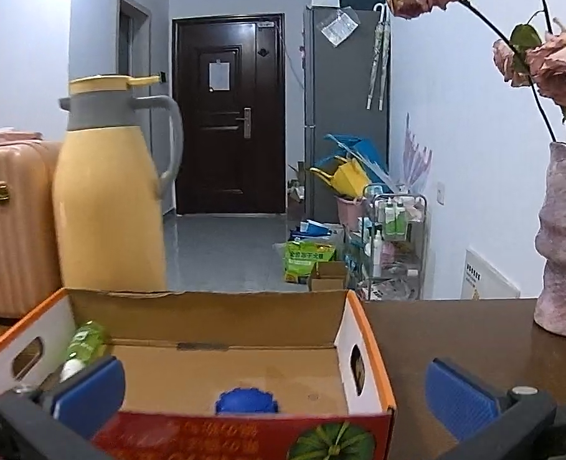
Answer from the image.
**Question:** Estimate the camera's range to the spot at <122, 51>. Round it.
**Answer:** I'd estimate 3.57 m.

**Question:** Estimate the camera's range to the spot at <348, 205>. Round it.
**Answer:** I'd estimate 2.72 m.

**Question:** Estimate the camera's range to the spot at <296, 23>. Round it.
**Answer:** I'd estimate 4.41 m.

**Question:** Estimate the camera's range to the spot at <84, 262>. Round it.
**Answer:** I'd estimate 0.52 m.

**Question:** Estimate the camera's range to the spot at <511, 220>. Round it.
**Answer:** I'd estimate 1.18 m.

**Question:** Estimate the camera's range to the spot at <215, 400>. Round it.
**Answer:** I'd estimate 0.40 m.

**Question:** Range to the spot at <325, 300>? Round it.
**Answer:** 0.49 m.

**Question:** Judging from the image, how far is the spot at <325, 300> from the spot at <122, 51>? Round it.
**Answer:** Roughly 3.74 m.

